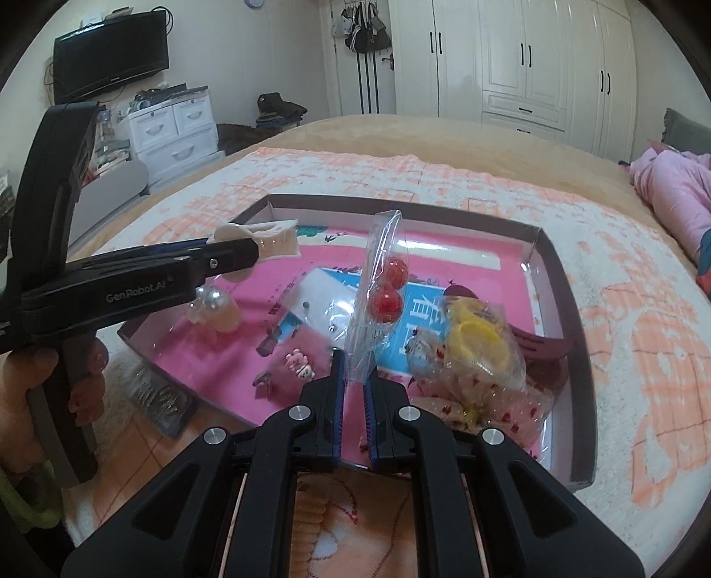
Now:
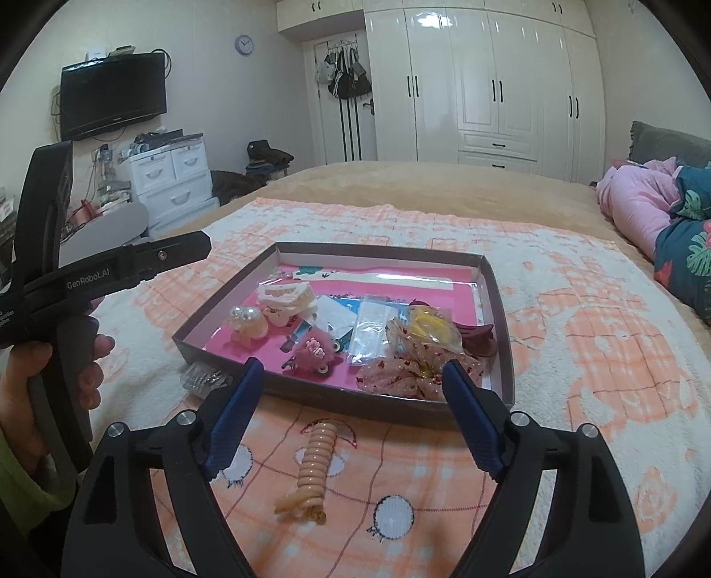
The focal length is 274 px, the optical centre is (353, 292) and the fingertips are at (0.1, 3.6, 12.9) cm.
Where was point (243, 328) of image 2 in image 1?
[205, 320]
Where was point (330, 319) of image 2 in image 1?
[328, 311]
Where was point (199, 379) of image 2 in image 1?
[145, 395]
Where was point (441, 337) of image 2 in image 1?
[497, 363]
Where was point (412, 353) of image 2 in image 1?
[452, 389]
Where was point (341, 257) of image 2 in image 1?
[352, 215]
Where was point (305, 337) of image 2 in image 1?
[289, 342]
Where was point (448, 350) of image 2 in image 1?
[507, 387]
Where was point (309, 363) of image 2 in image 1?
[292, 385]
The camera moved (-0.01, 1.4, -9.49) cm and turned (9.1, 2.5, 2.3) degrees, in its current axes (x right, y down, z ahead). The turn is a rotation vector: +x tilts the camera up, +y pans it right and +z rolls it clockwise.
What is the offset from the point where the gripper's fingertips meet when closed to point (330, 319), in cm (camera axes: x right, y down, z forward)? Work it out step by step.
In image 1: (328, 311)
Lens distortion: small
Without the rotation = (328, 311) rotated by (-9.1, -2.5, -2.3) degrees = (317, 357)
Shift in y = 357 − 319 = 38 px
Pixels from centre = 357 − 292 = 65 px
Depth = (focal length × move down − pixels from centre × move ahead) ÷ shift = (274 × 1.4 − 65 × (-9.49)) ÷ 38 = (383.6 − (-616.85)) ÷ 38 = 1000.45 ÷ 38 = 26.3 cm
Right of the camera = (x − centre x) × depth ÷ focal length = (330 − 353) × 26.3 ÷ 274 = -2.2 cm
Down from the camera = (y − centre y) × depth ÷ focal length = (319 − 292) × 26.3 ÷ 274 = 2.6 cm
From the fingertips = (right, down, depth) − fingertips = (-2.2, 2.6, 26.3) − (0.1, 3.6, 12.9) = (-2.3, -1.0, 13.4) cm
Between the fingers? no
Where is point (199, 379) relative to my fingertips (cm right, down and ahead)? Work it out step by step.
In image 1: (145, 395)
Lens distortion: too large to triangulate
Depth by eye ≈ 20.1 cm
Right of the camera ≈ -13.3 cm
Down from the camera ≈ 7.5 cm
From the fingertips = (right, down, depth) − fingertips = (-13.3, 7.5, 20.1) − (0.1, 3.6, 12.9) = (-13.4, 3.9, 7.2) cm
Between the fingers? no
